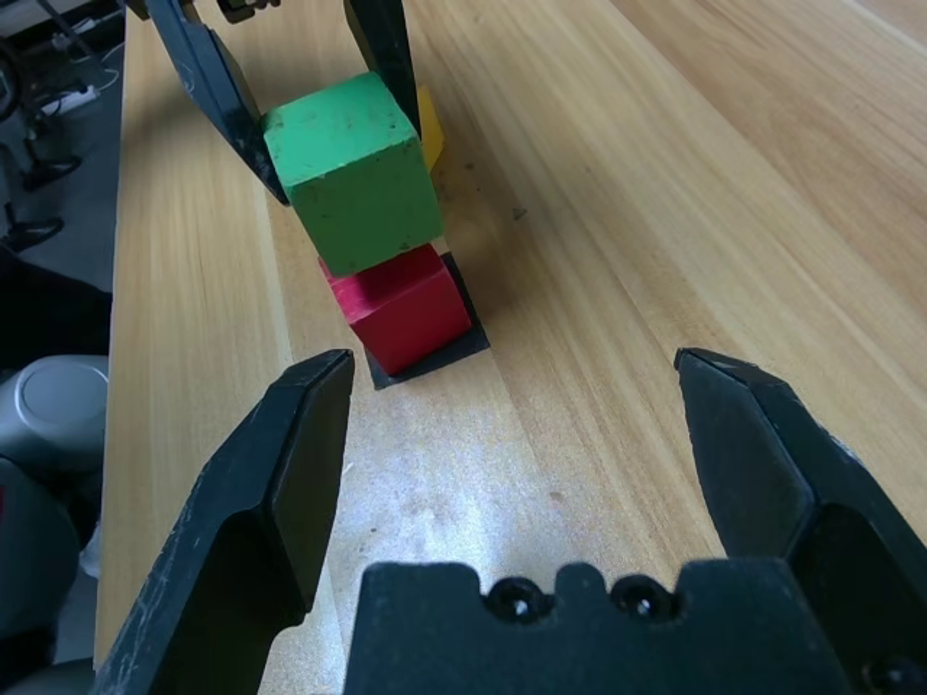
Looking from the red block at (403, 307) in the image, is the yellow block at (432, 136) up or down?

Up

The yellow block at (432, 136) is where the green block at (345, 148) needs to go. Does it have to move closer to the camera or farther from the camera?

Farther

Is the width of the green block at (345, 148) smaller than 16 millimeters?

No

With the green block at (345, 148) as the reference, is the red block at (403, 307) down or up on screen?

Down

